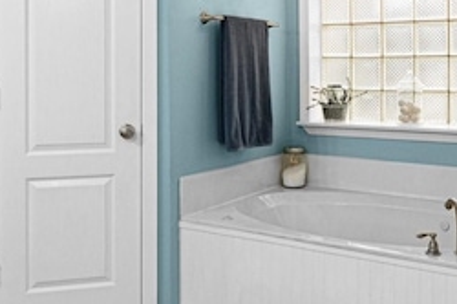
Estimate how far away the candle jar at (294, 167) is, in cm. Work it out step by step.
Opposite edges: (294, 146), (294, 189)
True span ≈ 24.3 cm
Span in the image = 189 - 146 = 43 px
Focal length ≈ 680 px
Distance from the camera = focal length × true span / span in the image = 680 × 24.3 / 43 = 384.3 cm
